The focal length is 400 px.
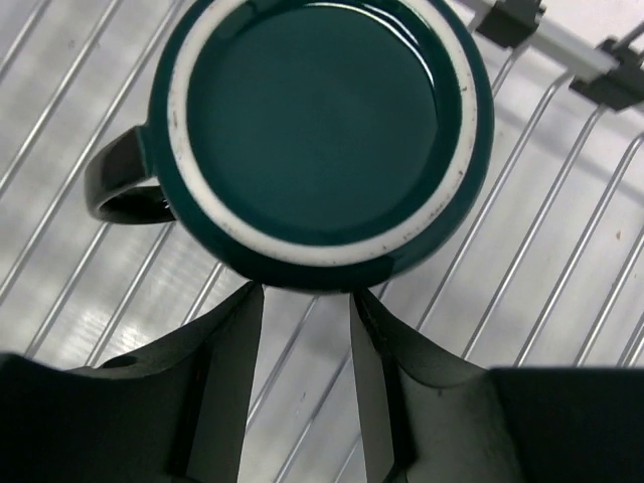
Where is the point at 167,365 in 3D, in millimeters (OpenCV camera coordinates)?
(-28, 23, 73)

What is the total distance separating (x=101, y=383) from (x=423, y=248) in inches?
2.72

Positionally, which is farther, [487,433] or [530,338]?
[530,338]

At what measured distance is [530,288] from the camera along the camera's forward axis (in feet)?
0.735

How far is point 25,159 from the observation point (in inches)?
8.19

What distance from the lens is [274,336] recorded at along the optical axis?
0.705 feet

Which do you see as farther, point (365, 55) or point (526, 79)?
point (526, 79)

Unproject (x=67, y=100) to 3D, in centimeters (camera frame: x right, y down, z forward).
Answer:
(-13.6, -7.8, 21.0)

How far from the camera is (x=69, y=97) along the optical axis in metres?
0.210

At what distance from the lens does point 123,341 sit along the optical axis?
21.0 cm

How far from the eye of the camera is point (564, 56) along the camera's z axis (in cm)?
15.9

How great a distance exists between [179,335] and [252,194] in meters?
0.037

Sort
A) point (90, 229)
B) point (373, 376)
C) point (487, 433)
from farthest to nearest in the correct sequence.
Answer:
1. point (90, 229)
2. point (373, 376)
3. point (487, 433)

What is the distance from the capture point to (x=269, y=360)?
21.4 cm

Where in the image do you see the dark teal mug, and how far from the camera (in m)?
[322, 131], 0.092 m

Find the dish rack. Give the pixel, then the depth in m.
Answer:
(564, 252), 0.226 m

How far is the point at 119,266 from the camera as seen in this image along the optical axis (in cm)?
21.0

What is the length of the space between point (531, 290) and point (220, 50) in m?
0.209

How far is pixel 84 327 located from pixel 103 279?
1.09 inches
